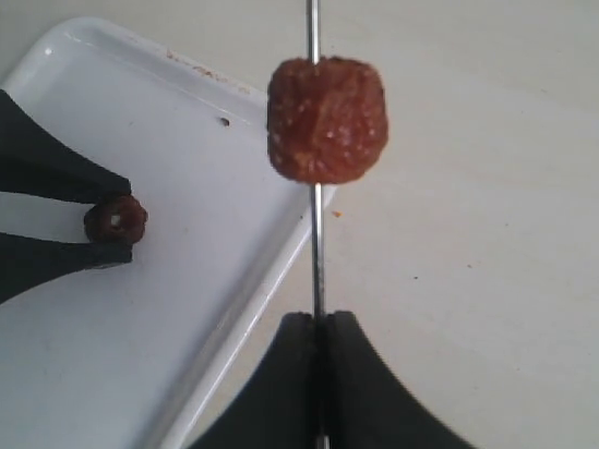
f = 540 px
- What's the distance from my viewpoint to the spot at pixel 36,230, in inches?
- About 10.4 in.
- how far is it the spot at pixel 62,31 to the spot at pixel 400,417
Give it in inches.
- About 11.5 in.
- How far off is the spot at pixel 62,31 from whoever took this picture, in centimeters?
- About 29.5 cm.
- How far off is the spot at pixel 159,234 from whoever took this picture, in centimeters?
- About 24.6 cm.
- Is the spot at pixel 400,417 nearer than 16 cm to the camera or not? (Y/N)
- Y.
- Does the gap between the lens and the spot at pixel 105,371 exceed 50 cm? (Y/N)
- N.
